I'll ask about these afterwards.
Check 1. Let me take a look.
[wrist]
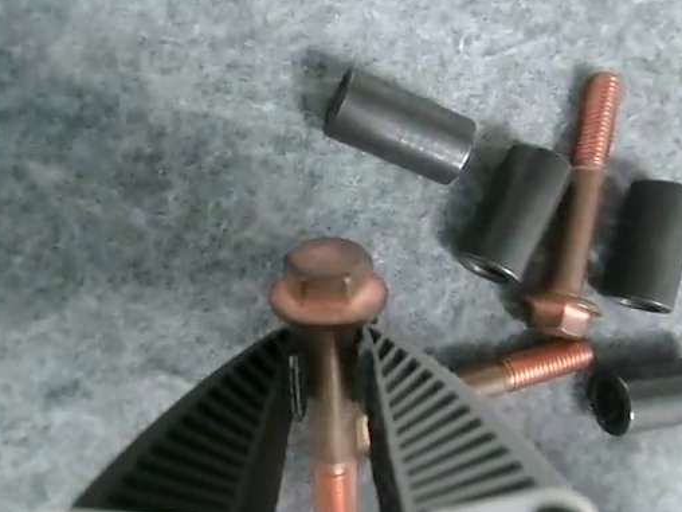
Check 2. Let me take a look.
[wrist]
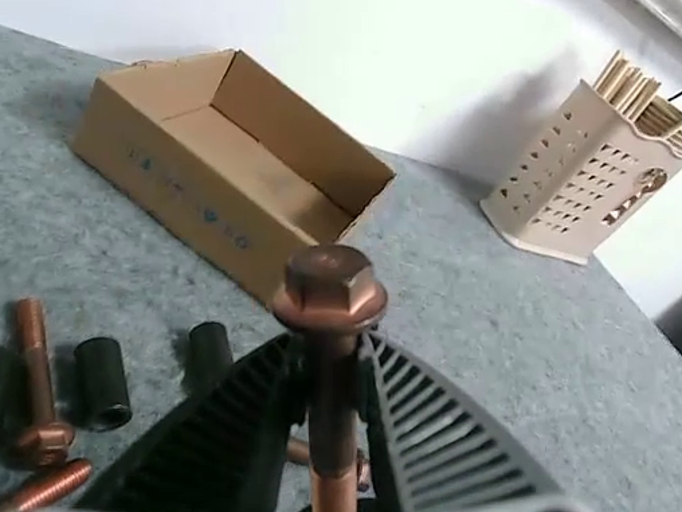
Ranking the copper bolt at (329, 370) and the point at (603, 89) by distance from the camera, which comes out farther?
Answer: The point at (603, 89)
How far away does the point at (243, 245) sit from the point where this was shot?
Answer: 13.0 inches
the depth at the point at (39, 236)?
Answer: 11.5 inches
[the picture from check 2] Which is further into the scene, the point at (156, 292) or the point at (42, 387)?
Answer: The point at (156, 292)
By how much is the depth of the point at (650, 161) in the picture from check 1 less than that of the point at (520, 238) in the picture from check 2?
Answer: 17.0 inches
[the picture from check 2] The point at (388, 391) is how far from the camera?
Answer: 4.0 inches
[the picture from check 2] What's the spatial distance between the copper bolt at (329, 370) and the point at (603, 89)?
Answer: 23.7 inches
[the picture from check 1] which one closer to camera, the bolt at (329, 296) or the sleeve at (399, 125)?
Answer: The bolt
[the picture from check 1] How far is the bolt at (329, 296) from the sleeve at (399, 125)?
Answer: 2.1 inches
